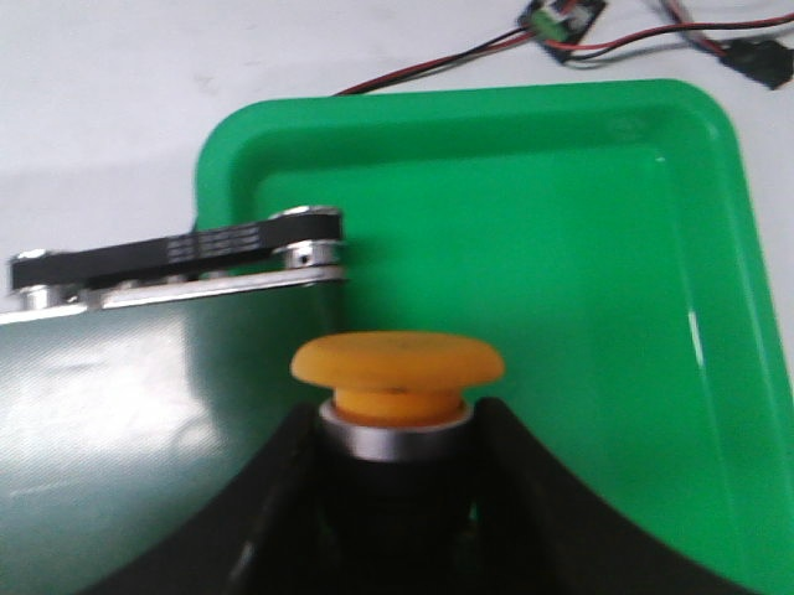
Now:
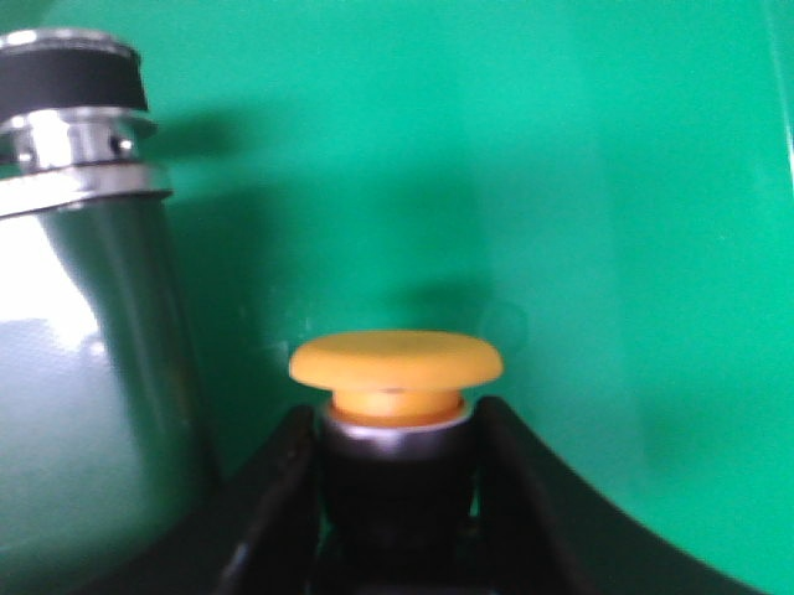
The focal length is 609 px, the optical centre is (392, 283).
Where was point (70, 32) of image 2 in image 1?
[319, 207]
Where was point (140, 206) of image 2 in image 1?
[336, 286]
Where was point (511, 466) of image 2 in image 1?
on the gripper
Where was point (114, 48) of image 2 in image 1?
[331, 214]
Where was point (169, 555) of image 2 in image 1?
on the gripper
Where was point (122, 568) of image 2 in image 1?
on the gripper
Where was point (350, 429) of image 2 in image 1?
moved
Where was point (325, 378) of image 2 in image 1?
moved
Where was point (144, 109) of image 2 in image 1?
[338, 241]
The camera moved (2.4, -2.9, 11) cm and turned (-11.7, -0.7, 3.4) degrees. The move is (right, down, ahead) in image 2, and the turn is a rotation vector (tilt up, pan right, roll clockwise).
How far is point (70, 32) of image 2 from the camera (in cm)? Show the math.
In image 1: (319, 207)
Lens distortion: small
Without the rotation = (319, 207) rotated by (11.7, 0.7, -3.4) degrees = (315, 80)
Disparity in x = 315 - 70 = 245 px
Pixels from centre = 315 - 392 = -77 px
Depth = (focal length * move right - pixels from centre * move ahead) / disparity = (609 * 2.4 - (-77) * 11) / 245 = (1461.6 - (-847)) / 245 = 2308.6 / 245 = 9.4 cm
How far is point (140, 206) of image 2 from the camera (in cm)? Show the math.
In image 1: (336, 286)
Lens distortion: small
Without the rotation = (336, 286) rotated by (11.7, 0.7, -3.4) degrees = (339, 163)
Disparity in x = 339 - 140 = 199 px
Pixels from centre = 339 - 392 = -53 px
Depth = (focal length * move right - pixels from centre * move ahead) / disparity = (609 * 2.4 - (-53) * 11) / 199 = (1461.6 - (-583)) / 199 = 2044.6 / 199 = 10.3 cm
